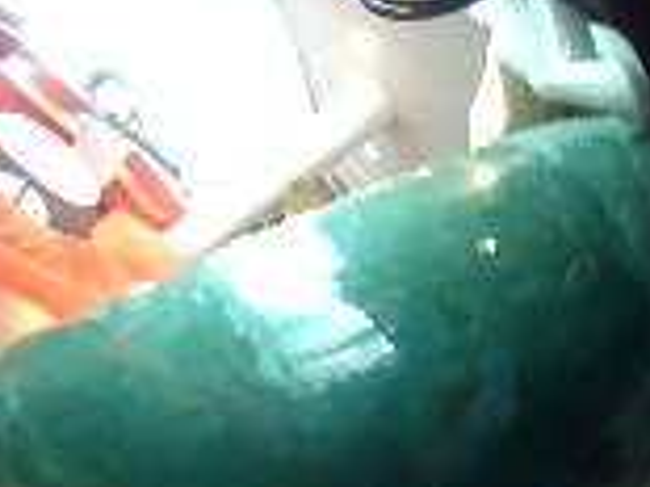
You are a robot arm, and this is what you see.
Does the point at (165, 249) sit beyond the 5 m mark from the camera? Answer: no
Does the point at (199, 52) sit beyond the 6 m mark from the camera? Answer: no
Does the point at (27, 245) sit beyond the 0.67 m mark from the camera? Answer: yes
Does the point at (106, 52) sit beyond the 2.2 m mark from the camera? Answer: yes
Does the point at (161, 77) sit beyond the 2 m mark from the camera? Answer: yes
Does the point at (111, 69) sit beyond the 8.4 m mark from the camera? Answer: no
